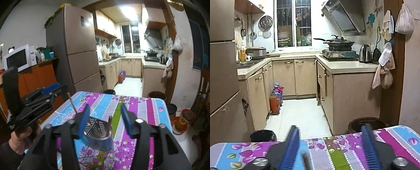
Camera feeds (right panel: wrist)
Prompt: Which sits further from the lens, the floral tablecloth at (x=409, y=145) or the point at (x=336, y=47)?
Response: The point at (x=336, y=47).

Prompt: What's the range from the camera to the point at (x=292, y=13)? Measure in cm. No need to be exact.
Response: Approx. 331 cm.

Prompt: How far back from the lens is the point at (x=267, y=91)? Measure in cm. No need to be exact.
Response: Approx. 247 cm.

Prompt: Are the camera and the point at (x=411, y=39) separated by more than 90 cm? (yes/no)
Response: Yes.

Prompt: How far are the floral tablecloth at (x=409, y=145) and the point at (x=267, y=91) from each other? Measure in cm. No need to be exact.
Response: Approx. 221 cm.

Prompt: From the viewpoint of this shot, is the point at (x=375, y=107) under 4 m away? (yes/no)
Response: Yes.

